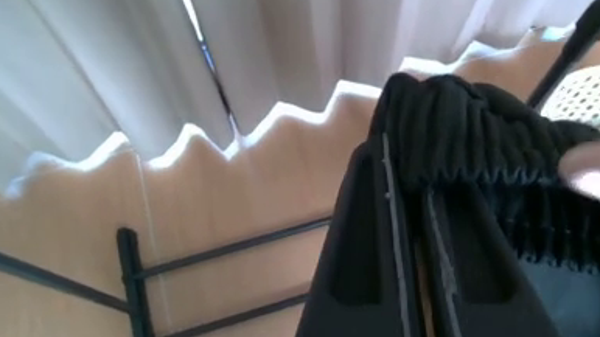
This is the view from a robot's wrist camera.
the surface at column 297, row 81 camera distance (meters) ... 1.3
the surface at column 229, row 47 distance from viewpoint (meters) ... 1.1
the surface at column 177, row 143 depth from viewpoint (meters) ... 1.4
